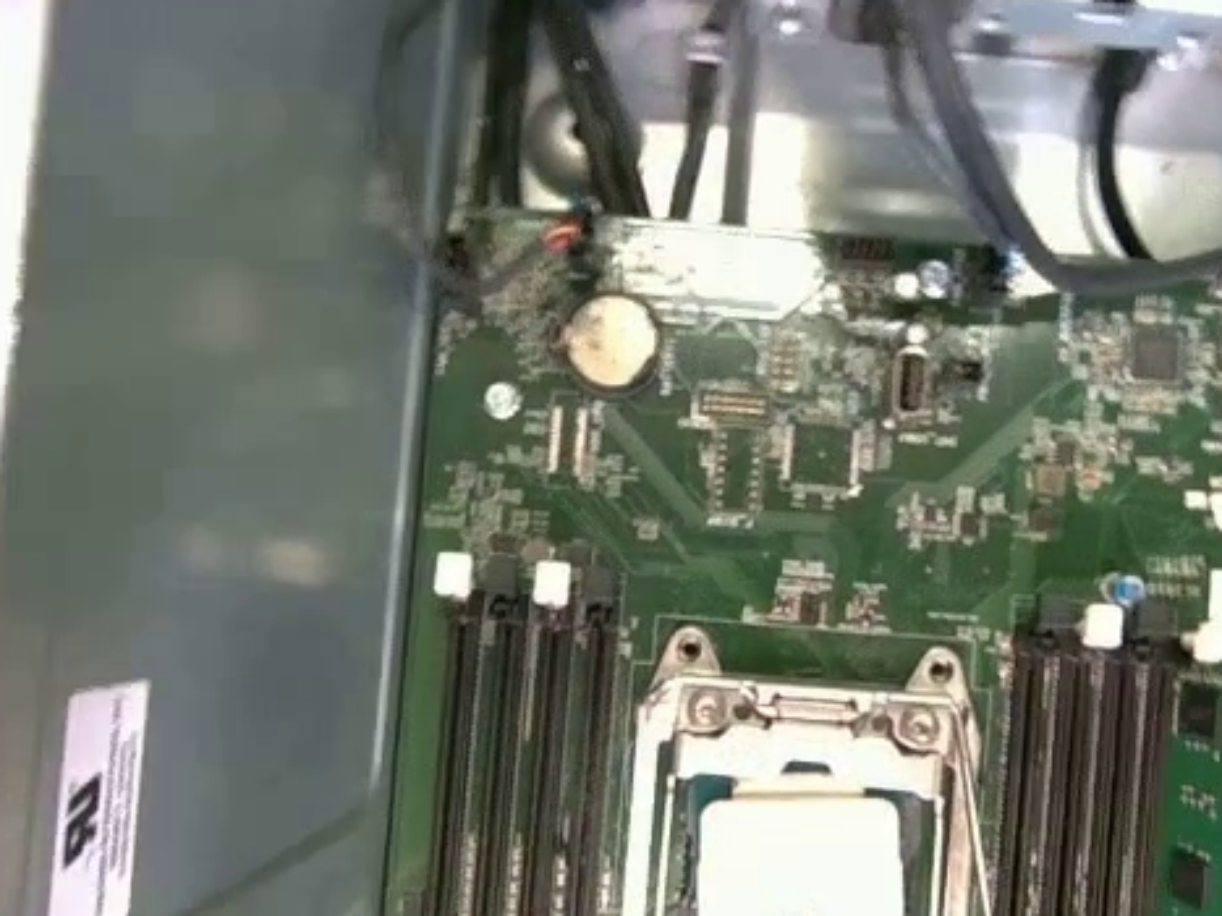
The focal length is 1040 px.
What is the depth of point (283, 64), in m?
0.148
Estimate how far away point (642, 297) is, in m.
0.234
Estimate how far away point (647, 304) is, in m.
0.229
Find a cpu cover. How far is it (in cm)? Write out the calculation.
Location: (799, 702)
Edges: (619, 831), (984, 862)
Span in pixels = sqrt((984 - 619)**2 + (862 - 831)**2) = 366 px
Physical span ~ 8.0 cm
Distance = focal length * physical span / span in pixels = 1040 * 8.0 / 366 = 22.7 cm
